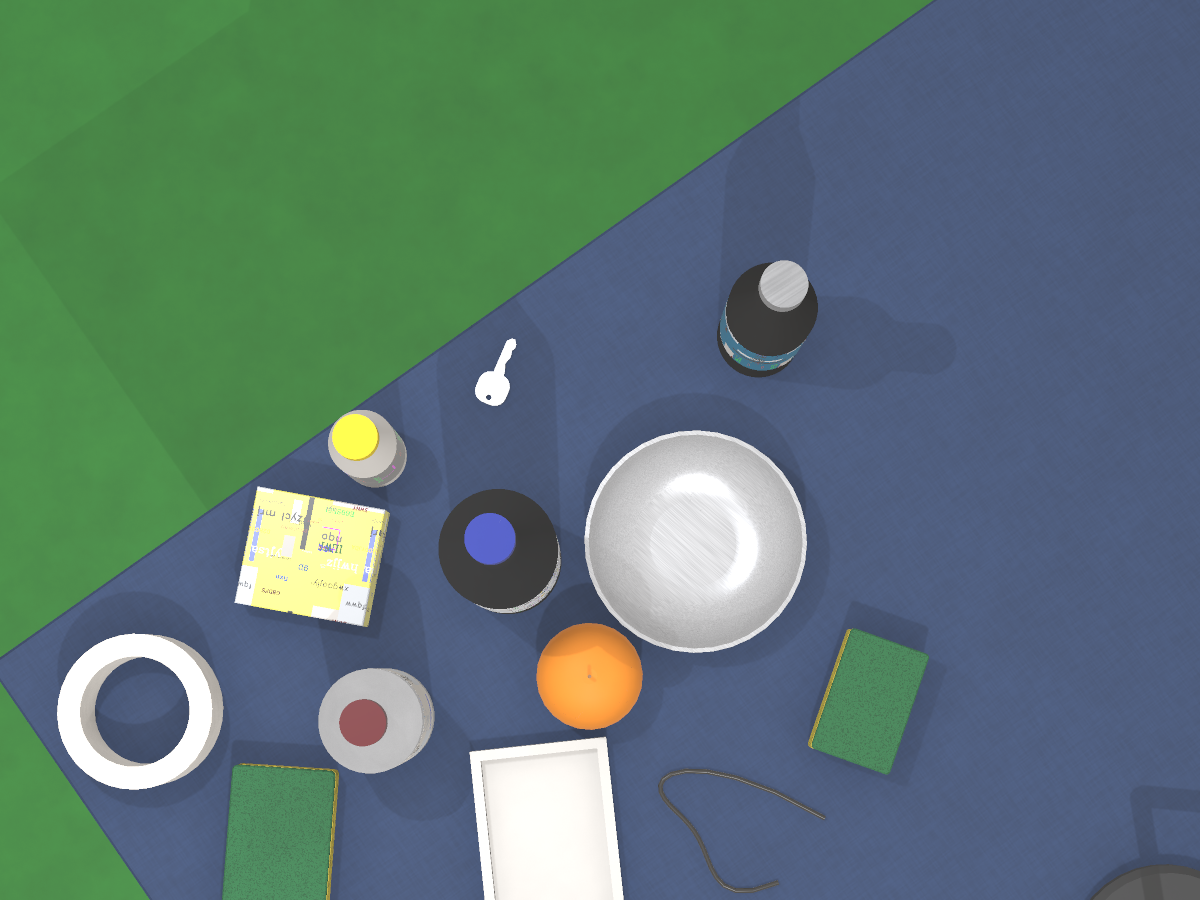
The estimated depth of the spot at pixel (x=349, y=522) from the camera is 5.3 feet.
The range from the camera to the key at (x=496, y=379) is 5.5 feet.
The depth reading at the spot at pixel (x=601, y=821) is 5.4 feet.
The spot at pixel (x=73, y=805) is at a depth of 8.2 feet.
